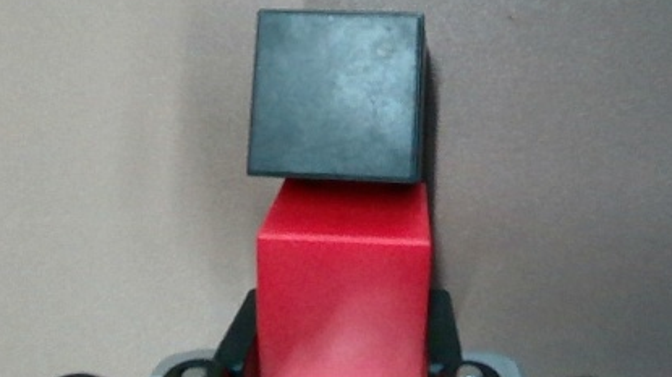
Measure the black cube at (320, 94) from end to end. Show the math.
True size ≈ 3.6 cm
Edge pixels: (254, 92), (423, 98)
Size in the image = √((423 - 254)² + (98 - 92)²) = 169 px
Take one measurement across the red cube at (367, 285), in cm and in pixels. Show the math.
True size ≈ 3.5 cm
Edge pixels: (258, 282), (428, 287)
Size in the image = √((428 - 258)² + (287 - 282)²) = 170 px
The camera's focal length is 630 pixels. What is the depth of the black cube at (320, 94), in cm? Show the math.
Depth = focal length × true size / size in the image = 630 × 3.6 / 169 = 13.4 cm
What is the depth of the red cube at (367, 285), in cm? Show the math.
Depth = focal length × true size / size in the image = 630 × 3.5 / 170 = 13.0 cm
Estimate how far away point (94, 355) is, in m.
0.184
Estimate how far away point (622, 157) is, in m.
0.165
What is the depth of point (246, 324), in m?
0.141
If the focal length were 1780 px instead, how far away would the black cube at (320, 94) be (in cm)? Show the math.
Depth = focal length × true size / size in the image = 1780 × 3.6 / 169 = 37.9 cm
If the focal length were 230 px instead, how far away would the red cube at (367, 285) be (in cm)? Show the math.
Depth = focal length × true size / size in the image = 230 × 3.5 / 170 = 4.7 cm
